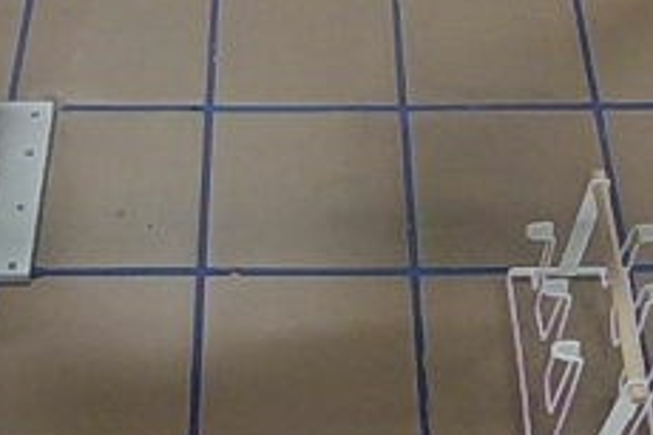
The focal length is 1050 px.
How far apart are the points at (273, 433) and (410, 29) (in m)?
0.591
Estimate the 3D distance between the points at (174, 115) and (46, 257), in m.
0.249
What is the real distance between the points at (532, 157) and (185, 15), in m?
0.493
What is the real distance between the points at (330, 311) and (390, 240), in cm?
11.6
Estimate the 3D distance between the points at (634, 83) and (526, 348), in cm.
41.6
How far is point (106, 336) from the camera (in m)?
1.144
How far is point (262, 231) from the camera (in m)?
1.209
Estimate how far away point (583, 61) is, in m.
1.339
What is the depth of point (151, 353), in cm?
113.3
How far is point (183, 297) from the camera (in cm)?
115.9
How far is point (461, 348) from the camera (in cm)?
113.3
